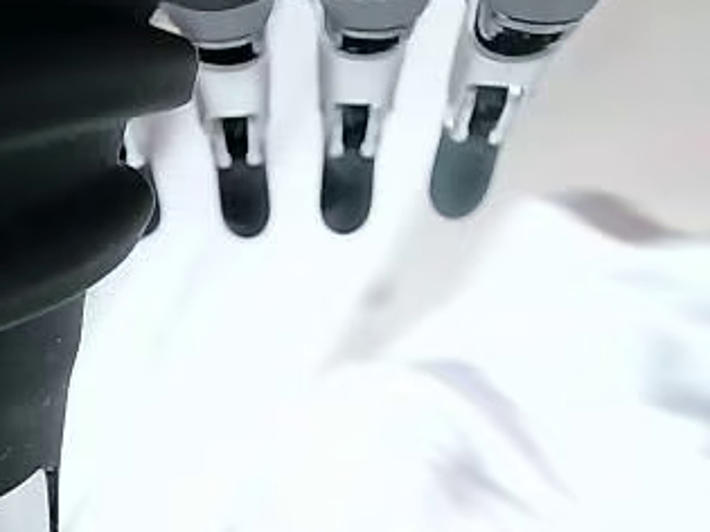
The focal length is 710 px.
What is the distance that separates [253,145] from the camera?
0.590ft

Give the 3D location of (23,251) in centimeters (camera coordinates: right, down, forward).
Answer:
(-2.7, -0.1, 5.6)

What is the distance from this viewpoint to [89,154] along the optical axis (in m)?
0.062

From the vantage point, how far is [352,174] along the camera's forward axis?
189 mm

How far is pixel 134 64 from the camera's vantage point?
6.1 cm

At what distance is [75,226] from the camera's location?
0.198ft

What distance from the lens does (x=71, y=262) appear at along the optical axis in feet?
0.195

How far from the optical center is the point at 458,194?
192 mm

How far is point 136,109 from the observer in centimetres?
6.4

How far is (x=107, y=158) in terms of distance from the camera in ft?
0.215
